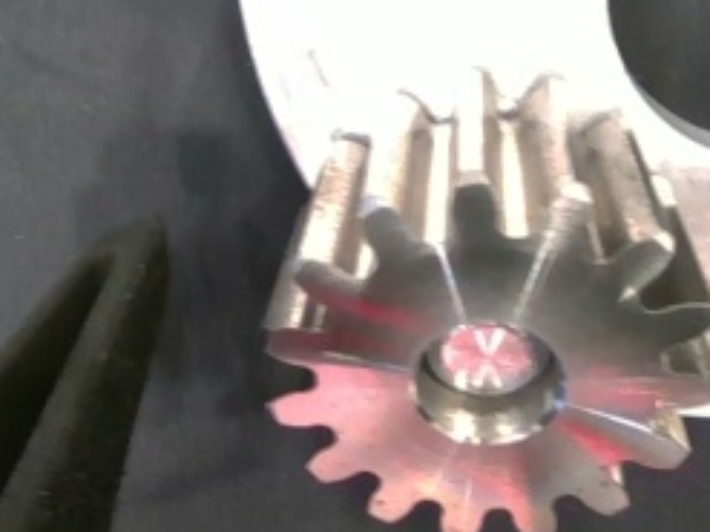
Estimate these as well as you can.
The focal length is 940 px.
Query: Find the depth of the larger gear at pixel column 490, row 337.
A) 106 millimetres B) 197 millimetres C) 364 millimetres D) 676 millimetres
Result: A
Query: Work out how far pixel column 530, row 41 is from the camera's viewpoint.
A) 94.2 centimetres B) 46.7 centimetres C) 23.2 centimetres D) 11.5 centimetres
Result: D
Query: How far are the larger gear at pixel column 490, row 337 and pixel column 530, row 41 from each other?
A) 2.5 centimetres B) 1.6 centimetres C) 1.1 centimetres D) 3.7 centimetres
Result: D
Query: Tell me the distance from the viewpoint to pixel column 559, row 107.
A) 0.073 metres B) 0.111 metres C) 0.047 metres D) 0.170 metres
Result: B
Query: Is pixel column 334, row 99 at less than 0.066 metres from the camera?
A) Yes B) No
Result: B
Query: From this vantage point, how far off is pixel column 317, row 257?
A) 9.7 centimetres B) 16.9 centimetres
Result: A
